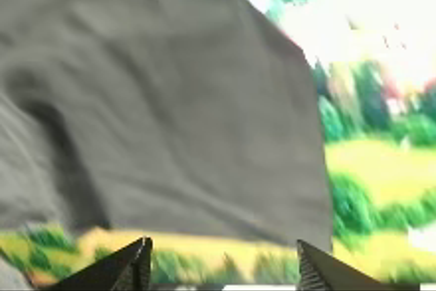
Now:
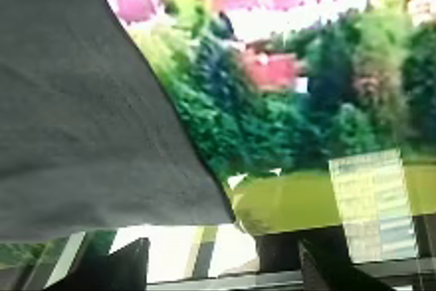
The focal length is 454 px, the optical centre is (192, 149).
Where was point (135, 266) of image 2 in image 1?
on the gripper
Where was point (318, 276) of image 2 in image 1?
on the gripper
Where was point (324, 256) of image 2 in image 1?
on the gripper
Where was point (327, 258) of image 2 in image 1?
on the gripper
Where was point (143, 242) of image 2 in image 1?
on the gripper
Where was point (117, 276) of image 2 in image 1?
on the gripper
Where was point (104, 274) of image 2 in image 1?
on the gripper
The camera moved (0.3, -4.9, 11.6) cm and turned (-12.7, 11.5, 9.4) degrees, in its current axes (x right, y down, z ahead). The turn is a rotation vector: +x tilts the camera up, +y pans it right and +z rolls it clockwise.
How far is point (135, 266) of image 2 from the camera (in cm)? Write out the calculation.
In image 1: it moves with the camera, so can't triangulate
Estimated depth ≈ 17.3 cm
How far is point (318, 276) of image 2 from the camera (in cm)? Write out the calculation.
In image 1: it moves with the camera, so can't triangulate
Estimated depth ≈ 16.5 cm
